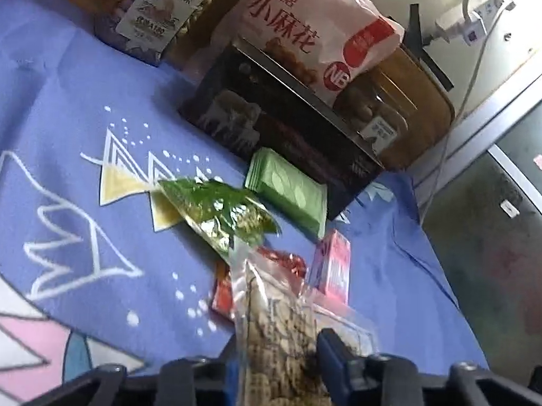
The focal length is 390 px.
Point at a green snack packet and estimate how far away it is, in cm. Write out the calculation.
Pixel: (271, 175)
Edge pixels: (250, 164), (326, 215)
Size in the image = sqrt((326 - 250)^2 + (215 - 164)^2) = 92 px
Physical size: about 8.6 cm
Depth = focal length * physical size / size in the image = 390 * 8.6 / 92 = 36.5 cm
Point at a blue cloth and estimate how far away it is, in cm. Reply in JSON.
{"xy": [16, 263], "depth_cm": 13.2}
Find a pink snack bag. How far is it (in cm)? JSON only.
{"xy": [304, 16], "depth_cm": 42.6}
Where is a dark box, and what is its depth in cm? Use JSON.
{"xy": [248, 104], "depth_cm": 34.6}
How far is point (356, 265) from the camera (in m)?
0.393
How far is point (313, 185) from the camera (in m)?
0.383
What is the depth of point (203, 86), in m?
0.335
